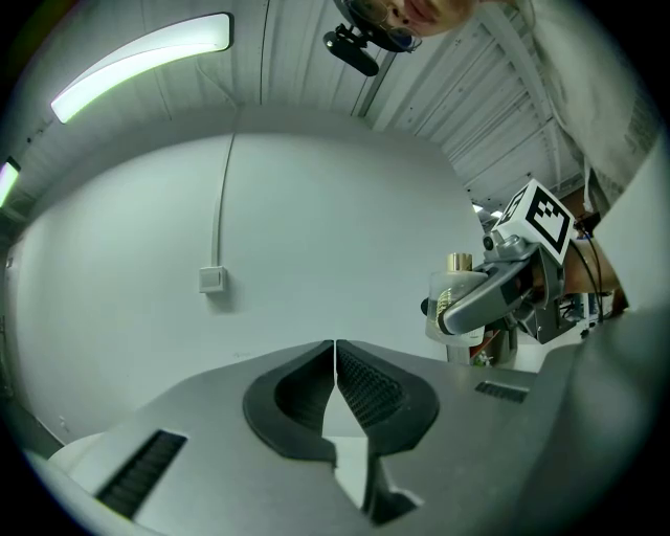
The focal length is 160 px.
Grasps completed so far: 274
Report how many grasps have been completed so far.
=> 274 grasps
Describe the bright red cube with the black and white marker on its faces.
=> The cube with the black and white marker is white, not red.
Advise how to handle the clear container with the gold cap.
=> Grip it gently and keep it upright.
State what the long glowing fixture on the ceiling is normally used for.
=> It is normally used to light up the room.
Farther one, the bottle at x=443, y=288 or point x=247, y=227?
=> point x=247, y=227
